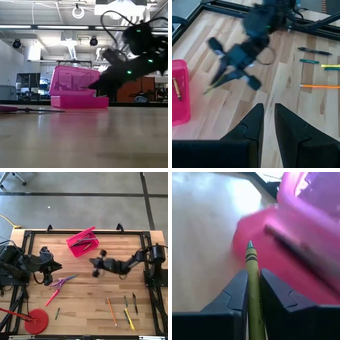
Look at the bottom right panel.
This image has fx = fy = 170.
Report fingertip-to-yellow-green crayon near (252, 282) range. Use centimeters. Answer in a sentence.
I'd put it at 1.5 centimeters.
